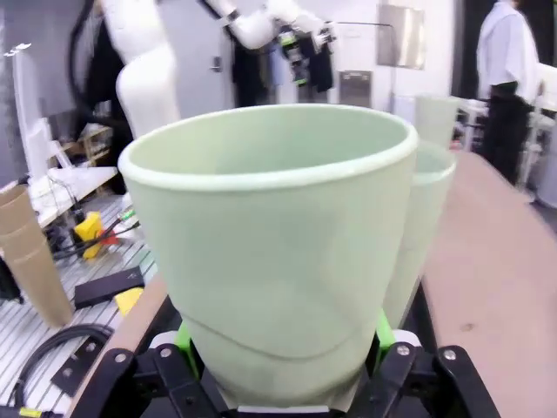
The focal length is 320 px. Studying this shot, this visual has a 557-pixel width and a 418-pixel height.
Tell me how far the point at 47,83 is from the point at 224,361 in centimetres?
339.6

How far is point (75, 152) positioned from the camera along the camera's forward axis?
256.3 cm

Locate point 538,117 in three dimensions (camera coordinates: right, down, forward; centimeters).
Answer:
(213.0, -82.5, 192.1)

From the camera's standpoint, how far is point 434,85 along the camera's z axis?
3.44 metres

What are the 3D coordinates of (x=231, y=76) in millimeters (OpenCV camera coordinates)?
(-625, -1700, 3529)

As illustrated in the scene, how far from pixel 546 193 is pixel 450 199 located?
8.600 feet

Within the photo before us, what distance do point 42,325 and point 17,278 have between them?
125mm

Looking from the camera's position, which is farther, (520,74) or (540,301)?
(520,74)

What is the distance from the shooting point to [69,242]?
629mm

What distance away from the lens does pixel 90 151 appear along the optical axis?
264.2 cm

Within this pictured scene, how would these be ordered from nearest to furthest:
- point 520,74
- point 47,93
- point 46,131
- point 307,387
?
point 307,387
point 46,131
point 520,74
point 47,93

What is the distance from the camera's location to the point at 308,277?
66 mm

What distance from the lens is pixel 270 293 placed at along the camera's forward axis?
0.07m

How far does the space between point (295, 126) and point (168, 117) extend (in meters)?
0.55

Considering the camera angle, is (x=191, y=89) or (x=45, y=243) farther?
(x=191, y=89)

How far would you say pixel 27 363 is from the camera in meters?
0.35

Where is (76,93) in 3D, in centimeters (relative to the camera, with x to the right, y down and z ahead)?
(-45.3, -27.1, 55.2)

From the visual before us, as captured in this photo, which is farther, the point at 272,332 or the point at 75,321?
the point at 75,321

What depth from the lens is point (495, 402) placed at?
0.612ft

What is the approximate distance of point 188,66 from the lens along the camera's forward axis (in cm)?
355.5

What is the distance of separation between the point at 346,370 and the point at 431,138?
538 mm

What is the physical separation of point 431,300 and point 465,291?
47mm

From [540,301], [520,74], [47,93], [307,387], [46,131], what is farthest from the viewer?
[47,93]
